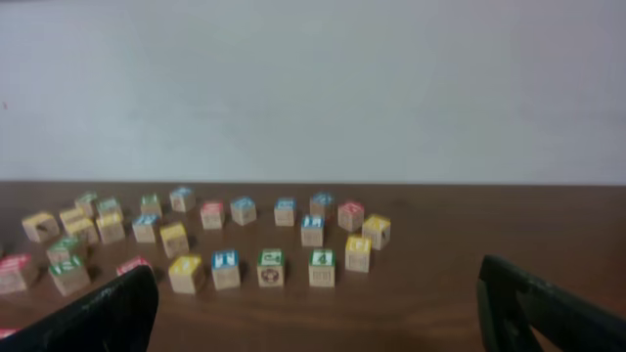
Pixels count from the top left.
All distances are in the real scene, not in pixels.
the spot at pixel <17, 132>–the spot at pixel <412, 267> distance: 80.8cm
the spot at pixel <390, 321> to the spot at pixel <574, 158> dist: 51.3cm
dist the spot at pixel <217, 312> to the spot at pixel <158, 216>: 20.9cm
